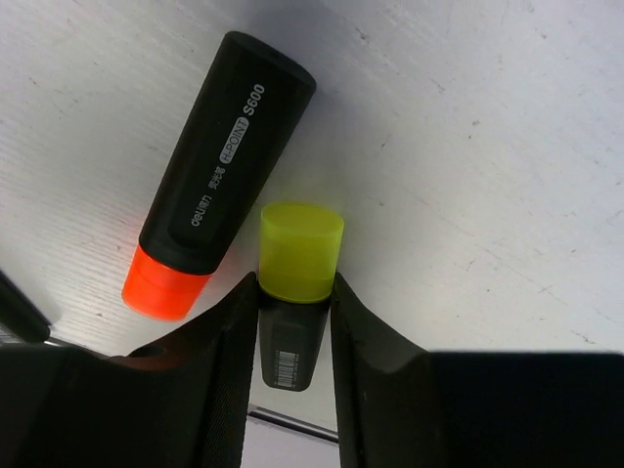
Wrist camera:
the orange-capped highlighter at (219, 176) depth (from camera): 10.4 centimeters
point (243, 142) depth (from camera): 9.7 centimeters
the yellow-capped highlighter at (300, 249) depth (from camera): 11.7 centimeters
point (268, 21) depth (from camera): 8.9 centimeters
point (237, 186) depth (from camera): 10.6 centimeters
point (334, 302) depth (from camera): 11.9 centimeters
